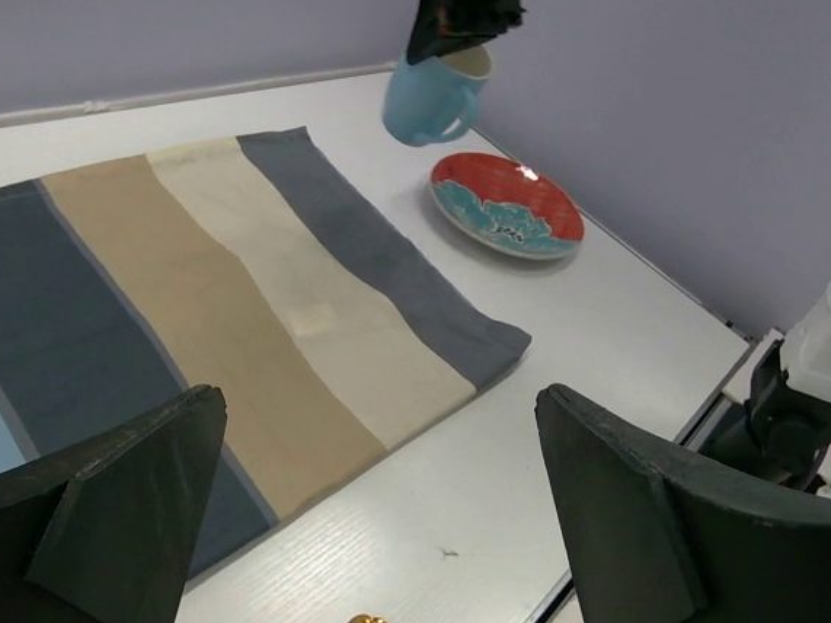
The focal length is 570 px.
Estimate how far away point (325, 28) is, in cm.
84.8
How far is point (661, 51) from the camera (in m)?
0.73
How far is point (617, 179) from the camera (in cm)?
83.2
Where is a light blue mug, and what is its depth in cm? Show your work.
Position in the image: (432, 93)
Edges: (433, 56), (443, 142)
Size in the image = sqrt((443 - 433)^2 + (142 - 56)^2) = 87 px
Real size: about 8.2 cm
Distance from the camera = focal length * real size / size in the image = 570 * 8.2 / 87 = 53.7 cm
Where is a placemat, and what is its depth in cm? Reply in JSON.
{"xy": [102, 287], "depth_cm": 48.6}
